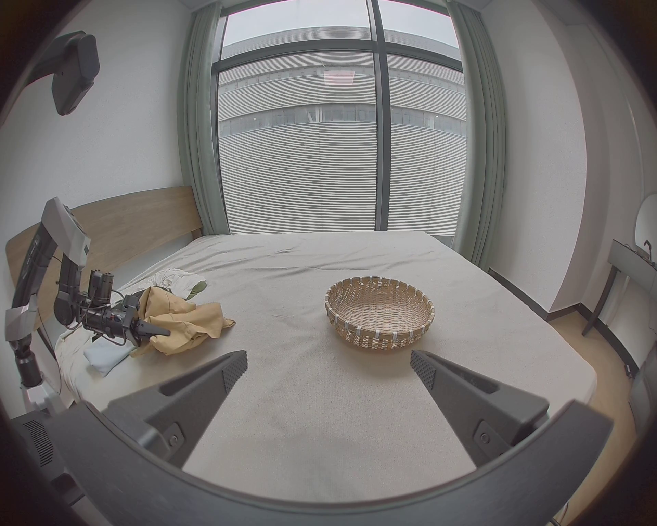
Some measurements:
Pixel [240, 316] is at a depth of 50.5 centimetres.
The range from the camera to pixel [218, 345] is 39.6 centimetres.
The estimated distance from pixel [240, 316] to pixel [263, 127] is 149.1 centimetres.
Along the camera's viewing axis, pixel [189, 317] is 38.5 centimetres out.
